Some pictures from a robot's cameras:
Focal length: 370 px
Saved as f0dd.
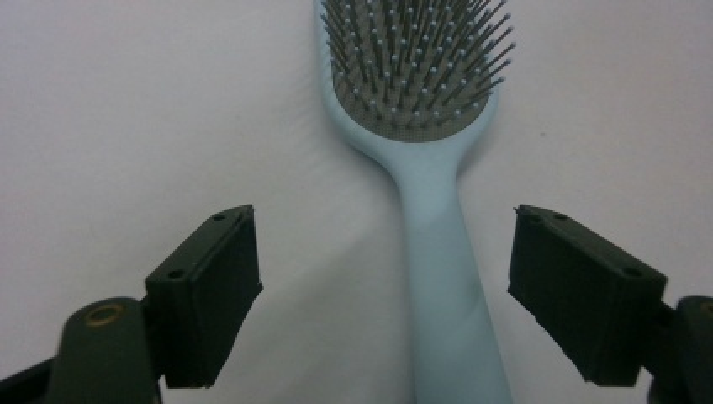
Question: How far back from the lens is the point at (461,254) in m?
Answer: ~0.125 meters.

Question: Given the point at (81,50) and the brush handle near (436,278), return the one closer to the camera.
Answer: The brush handle near (436,278).

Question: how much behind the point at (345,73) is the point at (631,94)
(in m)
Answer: ~0.032 meters.

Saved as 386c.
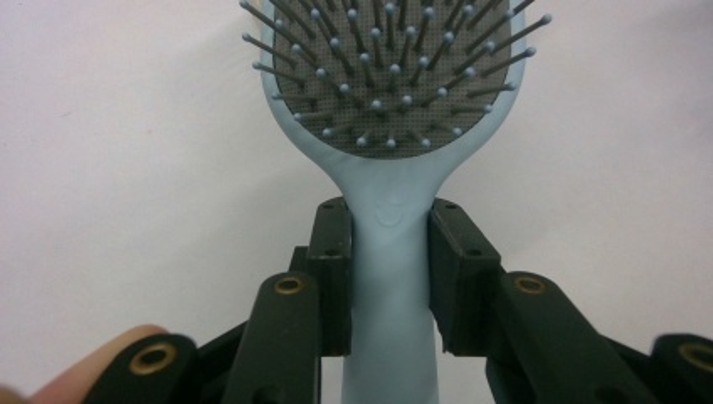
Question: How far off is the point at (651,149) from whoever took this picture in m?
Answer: ~0.212 meters.

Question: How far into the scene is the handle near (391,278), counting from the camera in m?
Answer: ~0.089 meters.

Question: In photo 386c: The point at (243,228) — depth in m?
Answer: ~0.190 meters.

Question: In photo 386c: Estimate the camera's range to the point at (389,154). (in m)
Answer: ~0.090 meters.

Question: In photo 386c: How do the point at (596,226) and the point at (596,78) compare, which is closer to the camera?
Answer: The point at (596,226).

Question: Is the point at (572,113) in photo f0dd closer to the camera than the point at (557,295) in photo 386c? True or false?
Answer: False.

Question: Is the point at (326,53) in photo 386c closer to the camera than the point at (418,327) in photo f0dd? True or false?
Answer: True.

